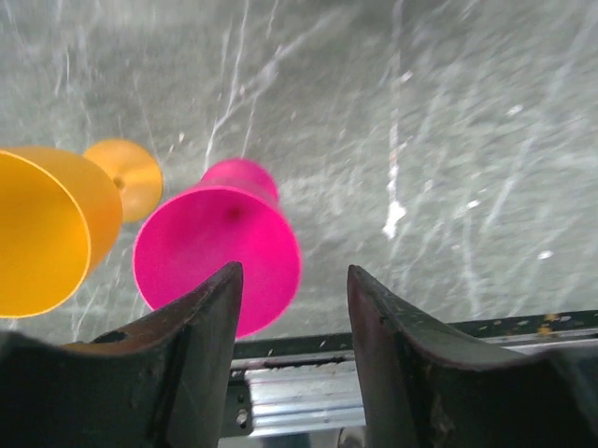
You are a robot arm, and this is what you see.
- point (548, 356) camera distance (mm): 43
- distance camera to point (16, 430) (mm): 46
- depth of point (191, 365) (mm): 93
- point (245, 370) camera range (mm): 393
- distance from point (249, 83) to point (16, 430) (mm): 305
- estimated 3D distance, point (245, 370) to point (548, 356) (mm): 387
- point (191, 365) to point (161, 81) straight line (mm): 279
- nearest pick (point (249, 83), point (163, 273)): point (163, 273)
